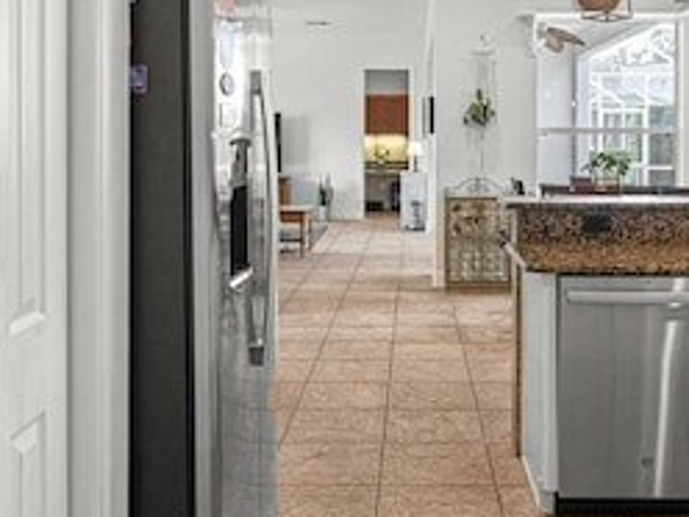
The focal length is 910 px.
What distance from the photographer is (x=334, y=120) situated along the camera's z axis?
14.5m

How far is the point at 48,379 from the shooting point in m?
1.85

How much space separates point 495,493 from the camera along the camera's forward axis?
3.51 meters

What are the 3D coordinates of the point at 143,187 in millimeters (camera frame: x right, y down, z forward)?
(-467, -172, 2169)

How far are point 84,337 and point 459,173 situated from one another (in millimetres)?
6018

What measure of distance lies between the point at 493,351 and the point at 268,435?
300 centimetres

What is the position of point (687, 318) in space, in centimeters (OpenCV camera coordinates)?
(120, 21, 316)

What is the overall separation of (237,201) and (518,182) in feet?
17.1

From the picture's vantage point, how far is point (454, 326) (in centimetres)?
636

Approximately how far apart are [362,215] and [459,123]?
7332 mm

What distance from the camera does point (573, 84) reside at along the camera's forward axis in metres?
7.51

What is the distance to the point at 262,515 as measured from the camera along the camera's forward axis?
2.85 m

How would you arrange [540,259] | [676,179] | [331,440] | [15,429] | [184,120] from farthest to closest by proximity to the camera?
[676,179] > [331,440] > [540,259] > [184,120] > [15,429]

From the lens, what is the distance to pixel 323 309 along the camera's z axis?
704cm

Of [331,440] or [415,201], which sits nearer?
[331,440]

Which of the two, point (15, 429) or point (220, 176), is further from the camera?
point (220, 176)

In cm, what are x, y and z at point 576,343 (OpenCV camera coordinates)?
(82, 29, 321)

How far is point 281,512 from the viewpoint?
3.40m

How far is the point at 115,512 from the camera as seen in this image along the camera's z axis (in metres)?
2.16

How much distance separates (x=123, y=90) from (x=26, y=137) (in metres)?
0.43

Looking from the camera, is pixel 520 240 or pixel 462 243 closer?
pixel 520 240

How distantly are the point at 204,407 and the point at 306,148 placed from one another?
1246 centimetres

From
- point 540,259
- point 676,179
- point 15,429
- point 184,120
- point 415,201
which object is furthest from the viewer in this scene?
point 415,201
